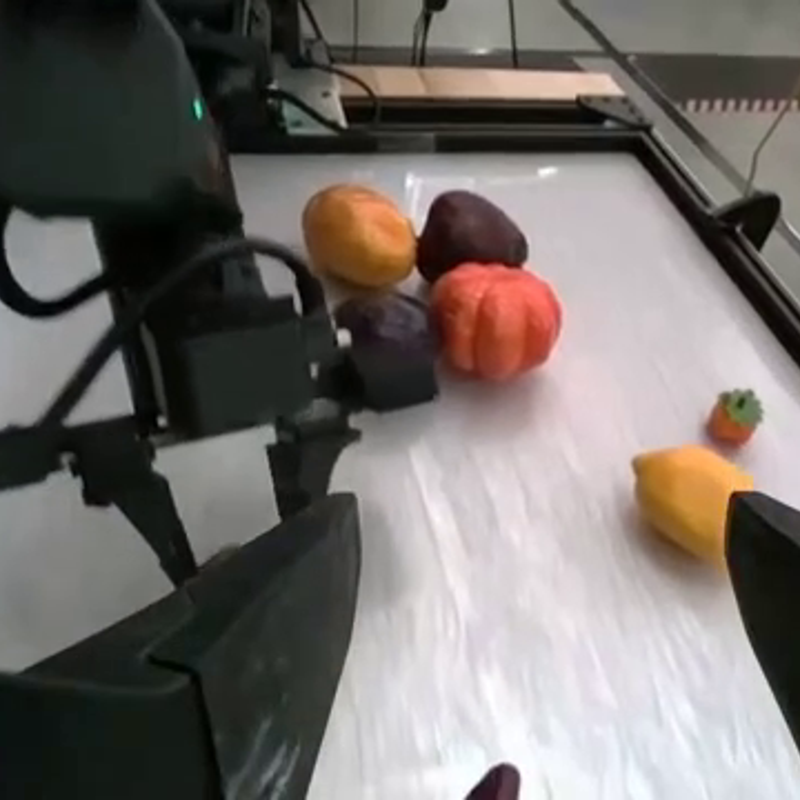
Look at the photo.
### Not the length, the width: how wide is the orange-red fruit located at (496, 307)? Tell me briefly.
7.6 cm

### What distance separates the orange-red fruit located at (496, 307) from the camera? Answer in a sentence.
The depth is 43.2 cm.

